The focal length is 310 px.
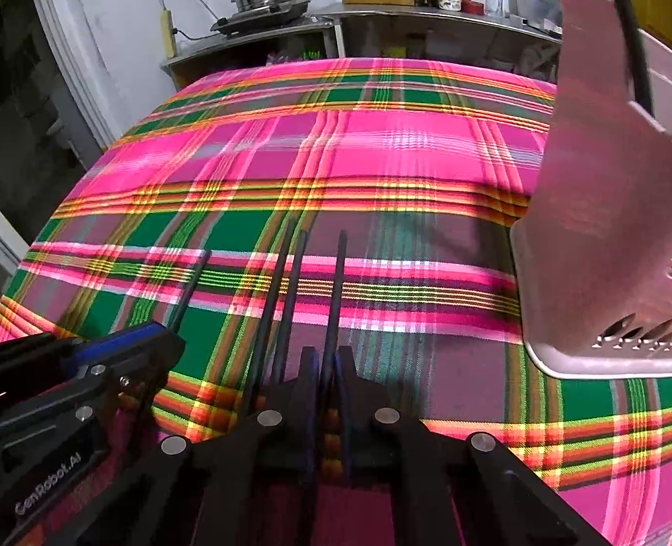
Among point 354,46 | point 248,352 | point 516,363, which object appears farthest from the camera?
point 354,46

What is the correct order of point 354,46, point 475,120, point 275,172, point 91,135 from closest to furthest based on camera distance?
1. point 275,172
2. point 475,120
3. point 354,46
4. point 91,135

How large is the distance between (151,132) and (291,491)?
1.399 ft

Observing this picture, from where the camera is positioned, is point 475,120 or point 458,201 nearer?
point 458,201

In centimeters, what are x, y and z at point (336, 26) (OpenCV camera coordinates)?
(1.2, -85.3, 82.1)

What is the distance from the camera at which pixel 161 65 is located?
93.1 cm

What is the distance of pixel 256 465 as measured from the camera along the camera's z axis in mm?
61

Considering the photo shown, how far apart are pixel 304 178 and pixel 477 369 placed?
0.161 m

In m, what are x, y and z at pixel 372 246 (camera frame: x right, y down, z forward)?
(0.019, -0.014, 0.164)

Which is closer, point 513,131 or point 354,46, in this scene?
point 513,131

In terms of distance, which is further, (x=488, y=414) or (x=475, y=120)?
(x=475, y=120)

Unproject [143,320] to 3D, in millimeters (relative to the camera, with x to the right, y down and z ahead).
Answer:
(-112, 27, 154)

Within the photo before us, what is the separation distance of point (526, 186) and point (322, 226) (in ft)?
0.479

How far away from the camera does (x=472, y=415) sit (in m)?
0.107

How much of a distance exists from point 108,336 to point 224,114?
28.9 cm

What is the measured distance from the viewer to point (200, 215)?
0.200m

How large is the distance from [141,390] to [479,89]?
42.6cm

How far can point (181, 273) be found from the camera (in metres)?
0.171

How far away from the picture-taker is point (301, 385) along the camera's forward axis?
93 millimetres

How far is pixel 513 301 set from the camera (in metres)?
0.135

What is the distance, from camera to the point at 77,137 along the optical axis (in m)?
1.220

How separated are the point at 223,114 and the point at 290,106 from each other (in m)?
0.084

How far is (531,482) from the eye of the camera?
0.049 m
